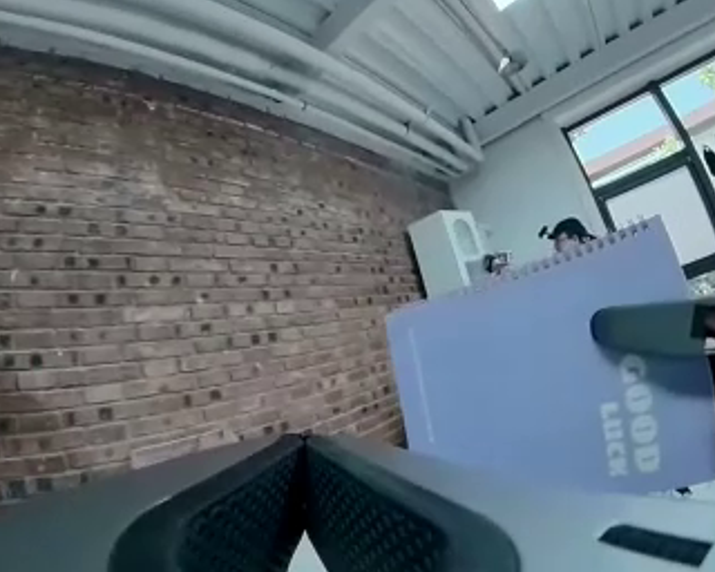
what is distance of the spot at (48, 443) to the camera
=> 0.65 m.
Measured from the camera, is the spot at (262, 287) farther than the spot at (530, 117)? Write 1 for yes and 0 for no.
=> 0
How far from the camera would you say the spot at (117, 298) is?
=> 0.90 m or so.
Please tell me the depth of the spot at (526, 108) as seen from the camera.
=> The spot at (526, 108) sits about 2.67 m away.
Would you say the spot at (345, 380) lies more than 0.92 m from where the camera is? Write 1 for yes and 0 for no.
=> 1
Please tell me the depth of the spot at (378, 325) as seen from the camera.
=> I'd say 1.81 m.
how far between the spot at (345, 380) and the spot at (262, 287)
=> ~0.58 m
